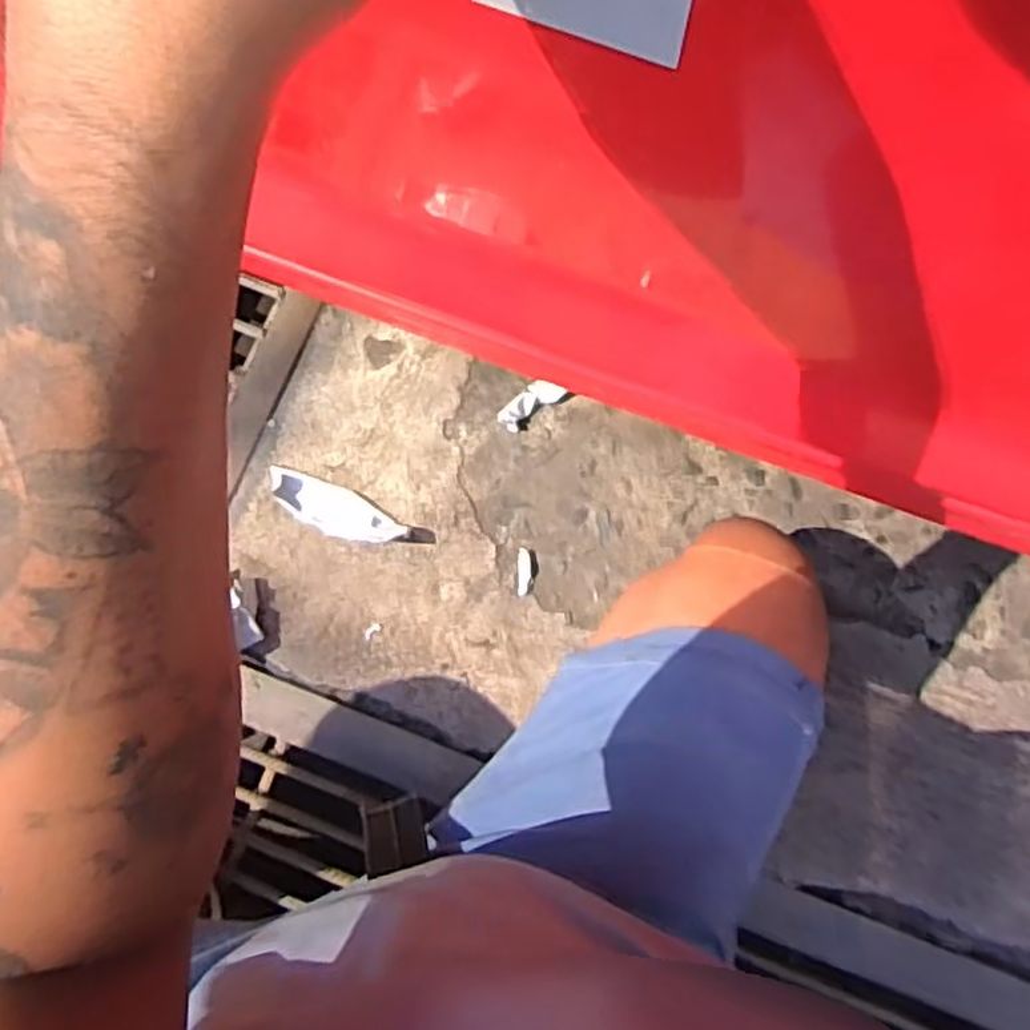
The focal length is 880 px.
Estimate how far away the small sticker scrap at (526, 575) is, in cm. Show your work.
Opposite edges: (525, 547), (521, 598)
Physical size ~ 4.7 cm
Apparent size = sqrt((525 - 521)**2 + (598 - 547)**2) = 51 px
Distance from the camera = focal length * physical size / apparent size = 880 * 4.7 / 51 = 81.1 cm
